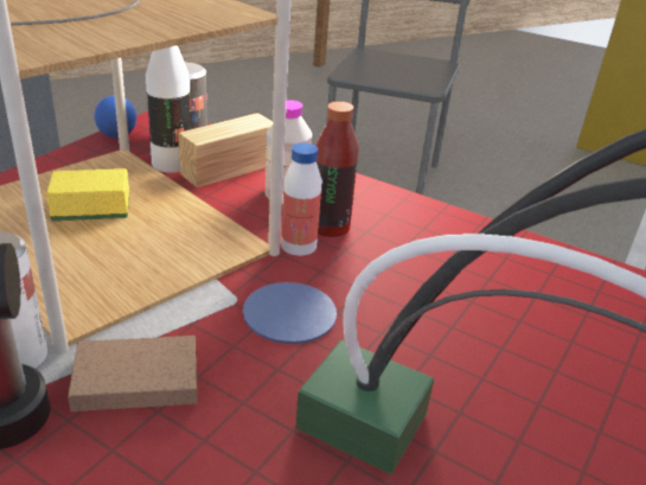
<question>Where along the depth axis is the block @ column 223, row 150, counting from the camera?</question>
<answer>96.6 centimetres</answer>
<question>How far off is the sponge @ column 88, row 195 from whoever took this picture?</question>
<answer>84.4 centimetres</answer>
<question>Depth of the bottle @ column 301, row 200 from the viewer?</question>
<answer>80.2 centimetres</answer>
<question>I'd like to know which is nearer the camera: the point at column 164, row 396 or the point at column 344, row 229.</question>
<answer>the point at column 164, row 396</answer>
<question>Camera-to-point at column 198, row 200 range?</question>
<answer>92.3 centimetres</answer>
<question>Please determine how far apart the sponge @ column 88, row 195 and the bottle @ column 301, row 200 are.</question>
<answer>27.4 centimetres</answer>
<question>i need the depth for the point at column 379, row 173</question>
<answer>293.1 centimetres</answer>
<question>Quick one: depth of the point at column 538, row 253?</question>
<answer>42.6 centimetres</answer>
